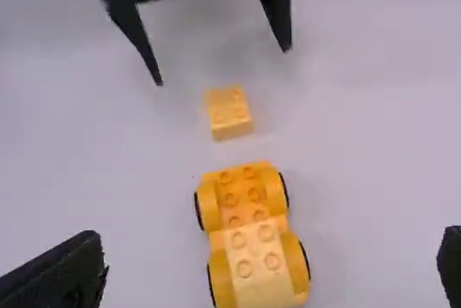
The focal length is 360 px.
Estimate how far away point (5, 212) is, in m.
0.249
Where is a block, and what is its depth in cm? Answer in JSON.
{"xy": [226, 103], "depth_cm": 27.9}
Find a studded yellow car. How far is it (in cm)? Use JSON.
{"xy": [258, 270], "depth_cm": 19.6}
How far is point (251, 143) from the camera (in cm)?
28.3
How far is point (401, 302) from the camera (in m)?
0.224
